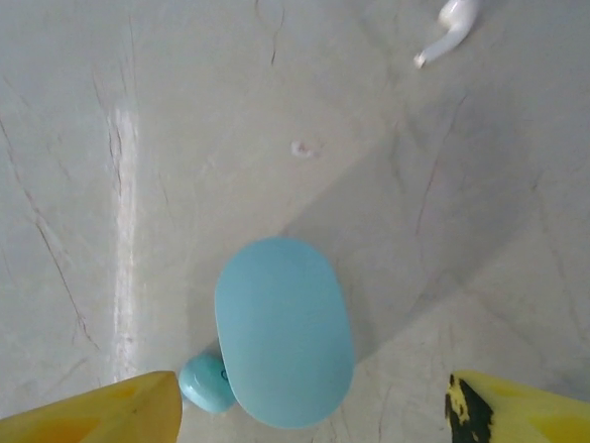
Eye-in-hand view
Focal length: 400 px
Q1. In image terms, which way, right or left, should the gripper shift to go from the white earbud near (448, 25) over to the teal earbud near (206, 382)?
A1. Left

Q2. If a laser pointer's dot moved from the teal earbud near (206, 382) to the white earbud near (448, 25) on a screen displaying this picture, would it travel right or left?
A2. Right

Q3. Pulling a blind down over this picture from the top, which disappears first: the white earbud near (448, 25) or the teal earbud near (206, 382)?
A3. The white earbud

